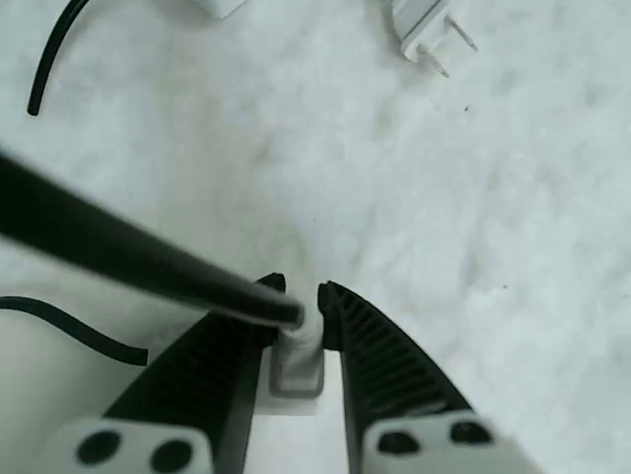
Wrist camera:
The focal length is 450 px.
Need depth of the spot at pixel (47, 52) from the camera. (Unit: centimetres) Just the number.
15.7

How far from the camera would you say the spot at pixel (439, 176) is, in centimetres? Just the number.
14.4

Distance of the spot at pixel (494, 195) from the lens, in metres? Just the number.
0.143

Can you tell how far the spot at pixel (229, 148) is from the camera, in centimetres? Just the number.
15.1

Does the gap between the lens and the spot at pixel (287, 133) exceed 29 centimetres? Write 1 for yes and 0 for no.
0

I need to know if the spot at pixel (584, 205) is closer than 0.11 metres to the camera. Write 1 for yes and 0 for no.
0

